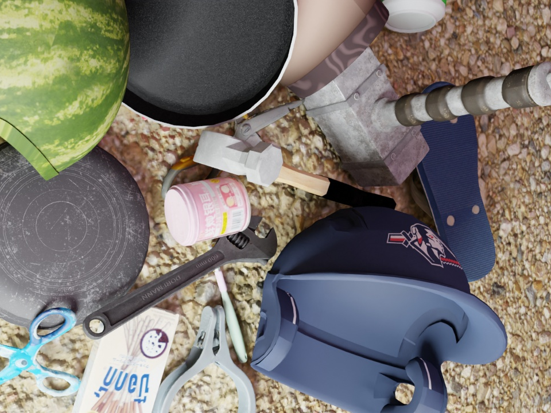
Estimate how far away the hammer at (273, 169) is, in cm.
62.5
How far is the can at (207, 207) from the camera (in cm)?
58.2
